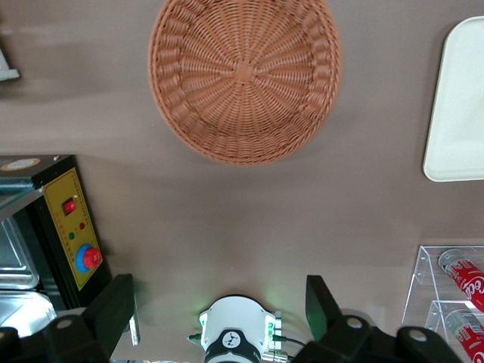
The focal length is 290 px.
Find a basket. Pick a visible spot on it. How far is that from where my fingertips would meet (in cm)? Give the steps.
Where the fingertips would meet: pixel (222, 279), depth ≈ 16.3 cm
Basket: pixel (246, 71), depth ≈ 47.9 cm
Ahead = object depth - fingertip depth = 47.9 - 16.3 = 31.6 cm
Right of the fingertips ≈ 1.6 cm
Down from the fingertips ≈ -23.9 cm
Total distance = sqrt(ahead^2 + right^2 + down^2) = sqrt(31.6^2 + 1.6^2 + (-23.9)^2) = 39.7 cm
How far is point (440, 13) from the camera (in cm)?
43.8
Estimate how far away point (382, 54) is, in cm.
46.6
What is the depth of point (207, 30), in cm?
45.9
